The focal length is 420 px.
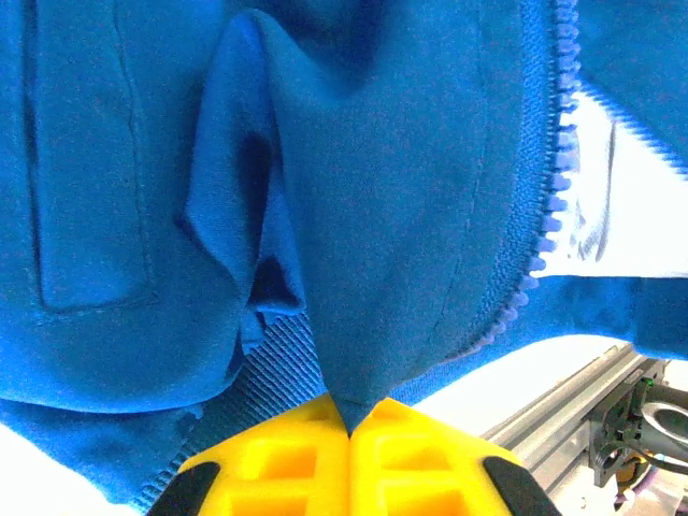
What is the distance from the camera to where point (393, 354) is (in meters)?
0.08

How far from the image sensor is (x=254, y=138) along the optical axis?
95 millimetres

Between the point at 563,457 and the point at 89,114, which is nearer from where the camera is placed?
the point at 89,114

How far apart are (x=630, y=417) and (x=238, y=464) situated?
0.44 m

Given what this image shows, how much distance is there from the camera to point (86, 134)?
7.6cm

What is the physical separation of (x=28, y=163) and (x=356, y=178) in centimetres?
5.7

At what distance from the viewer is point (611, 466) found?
365 millimetres

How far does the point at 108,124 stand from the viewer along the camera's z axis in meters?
0.08

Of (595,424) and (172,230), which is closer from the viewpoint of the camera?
(172,230)

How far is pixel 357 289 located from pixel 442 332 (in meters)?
0.02

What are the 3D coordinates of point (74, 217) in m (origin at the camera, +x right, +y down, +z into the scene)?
(-0.048, -0.007, 0.074)

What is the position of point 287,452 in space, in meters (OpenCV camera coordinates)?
(-0.010, 0.034, 0.073)

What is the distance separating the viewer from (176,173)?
0.09 m

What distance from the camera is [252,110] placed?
94mm

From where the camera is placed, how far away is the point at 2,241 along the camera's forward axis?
0.221 ft

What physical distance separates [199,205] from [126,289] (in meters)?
0.02
